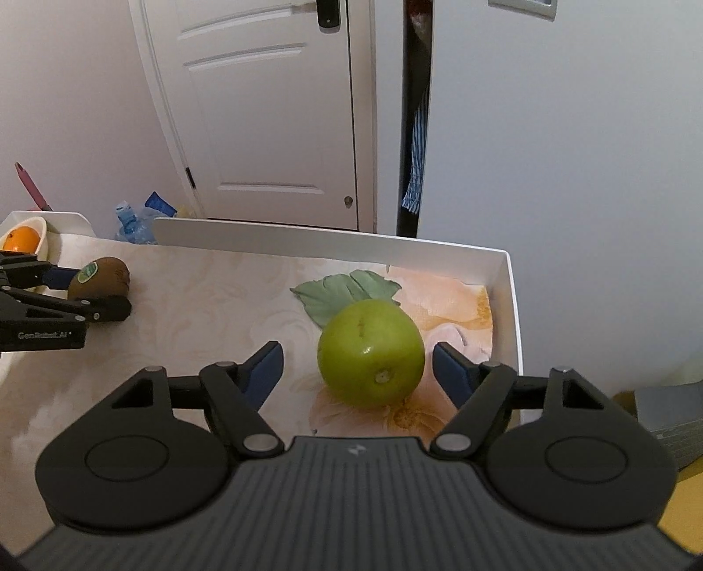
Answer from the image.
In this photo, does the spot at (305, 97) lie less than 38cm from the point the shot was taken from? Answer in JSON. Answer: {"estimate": false}
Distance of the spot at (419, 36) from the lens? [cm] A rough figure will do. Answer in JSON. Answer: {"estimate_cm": 17}
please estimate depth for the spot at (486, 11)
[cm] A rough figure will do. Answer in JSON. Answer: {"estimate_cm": 14}
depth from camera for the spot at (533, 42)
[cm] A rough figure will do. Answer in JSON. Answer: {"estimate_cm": 15}
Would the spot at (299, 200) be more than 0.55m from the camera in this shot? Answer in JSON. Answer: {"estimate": true}
